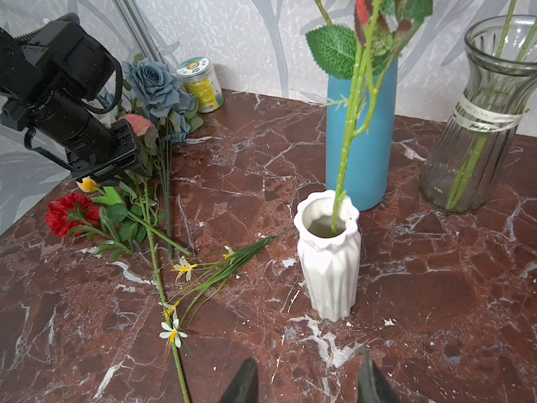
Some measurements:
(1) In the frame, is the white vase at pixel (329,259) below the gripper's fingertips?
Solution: No.
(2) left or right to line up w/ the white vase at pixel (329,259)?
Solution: Confirmed: right.
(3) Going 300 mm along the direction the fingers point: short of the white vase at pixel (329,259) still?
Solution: No.
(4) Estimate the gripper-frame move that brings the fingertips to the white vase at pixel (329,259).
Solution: It's 18 mm right, 37 mm down and 118 mm forward.
